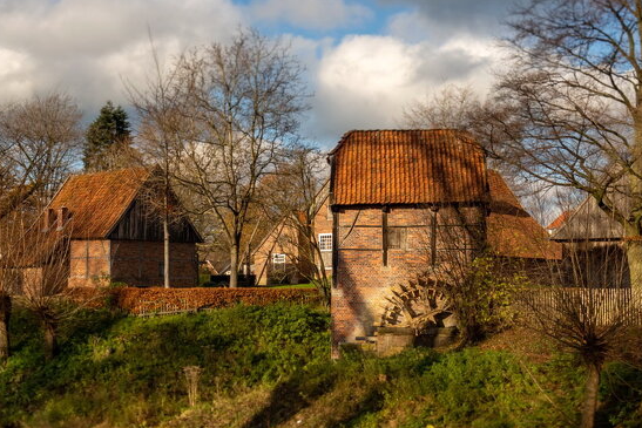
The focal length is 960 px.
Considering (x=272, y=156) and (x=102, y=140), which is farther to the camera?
(x=102, y=140)

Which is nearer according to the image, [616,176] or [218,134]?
[616,176]

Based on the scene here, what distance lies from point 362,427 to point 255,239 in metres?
29.8

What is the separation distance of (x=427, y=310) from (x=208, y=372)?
5.84 metres

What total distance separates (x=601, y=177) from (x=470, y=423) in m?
7.70

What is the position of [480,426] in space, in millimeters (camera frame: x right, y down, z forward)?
(3054, 4054, 18973)

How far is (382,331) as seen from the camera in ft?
78.2

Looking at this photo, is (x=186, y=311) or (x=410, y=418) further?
(x=186, y=311)

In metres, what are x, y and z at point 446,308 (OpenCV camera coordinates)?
(3.12, 2.34, 24.32)

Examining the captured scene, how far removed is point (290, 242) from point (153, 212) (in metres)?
12.7

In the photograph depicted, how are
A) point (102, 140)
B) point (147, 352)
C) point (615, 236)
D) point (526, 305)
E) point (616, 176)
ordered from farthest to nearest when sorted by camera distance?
1. point (102, 140)
2. point (615, 236)
3. point (147, 352)
4. point (616, 176)
5. point (526, 305)

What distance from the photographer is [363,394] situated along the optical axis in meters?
21.1

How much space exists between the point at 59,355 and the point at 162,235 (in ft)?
55.5

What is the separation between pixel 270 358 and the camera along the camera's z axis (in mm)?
25442

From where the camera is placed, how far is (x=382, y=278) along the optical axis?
86.8 feet

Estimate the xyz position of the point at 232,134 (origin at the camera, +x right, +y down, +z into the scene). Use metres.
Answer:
(-3.43, -3.11, 36.97)

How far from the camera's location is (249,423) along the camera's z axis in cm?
2176

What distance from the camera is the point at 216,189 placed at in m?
37.6

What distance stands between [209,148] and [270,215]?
3795 millimetres

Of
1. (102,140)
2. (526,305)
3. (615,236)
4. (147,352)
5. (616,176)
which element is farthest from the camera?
(102,140)

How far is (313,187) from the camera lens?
3732cm

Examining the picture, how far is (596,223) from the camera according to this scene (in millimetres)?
34972

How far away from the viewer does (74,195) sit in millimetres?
44847
